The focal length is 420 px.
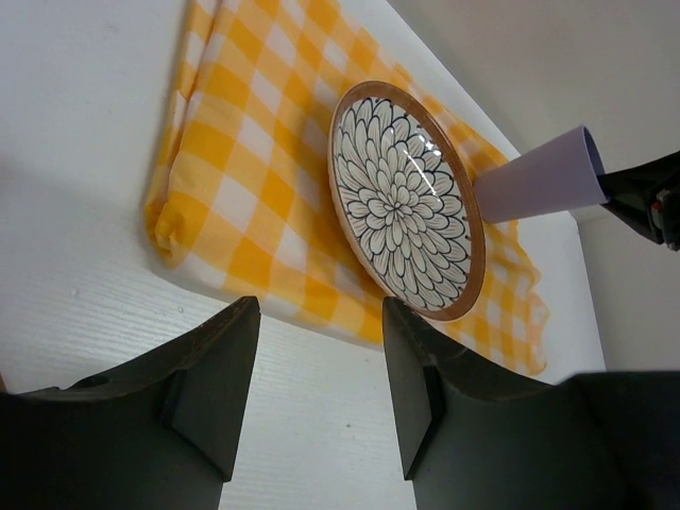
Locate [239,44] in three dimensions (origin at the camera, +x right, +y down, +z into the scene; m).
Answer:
(-0.068, -0.144, 0.274)

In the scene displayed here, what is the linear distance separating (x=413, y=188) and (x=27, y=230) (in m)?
0.301

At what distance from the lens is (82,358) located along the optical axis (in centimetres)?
17.8

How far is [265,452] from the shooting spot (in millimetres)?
226

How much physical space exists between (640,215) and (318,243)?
35.1 centimetres

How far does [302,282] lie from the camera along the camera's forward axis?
261 mm

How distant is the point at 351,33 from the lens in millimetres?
379

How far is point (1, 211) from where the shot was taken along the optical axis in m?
0.173

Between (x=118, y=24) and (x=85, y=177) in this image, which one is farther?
(x=118, y=24)

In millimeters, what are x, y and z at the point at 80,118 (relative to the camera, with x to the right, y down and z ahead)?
(-131, -71, 205)

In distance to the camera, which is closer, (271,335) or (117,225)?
(117,225)

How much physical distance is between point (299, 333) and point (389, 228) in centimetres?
12.7

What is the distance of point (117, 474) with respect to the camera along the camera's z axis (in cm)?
5.8

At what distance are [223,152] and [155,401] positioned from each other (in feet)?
0.632

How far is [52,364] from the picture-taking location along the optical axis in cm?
17.0

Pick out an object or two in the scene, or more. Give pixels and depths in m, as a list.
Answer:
- plate (404, 197): 0.375 m

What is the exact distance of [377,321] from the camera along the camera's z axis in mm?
298

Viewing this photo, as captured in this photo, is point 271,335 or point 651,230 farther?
point 651,230
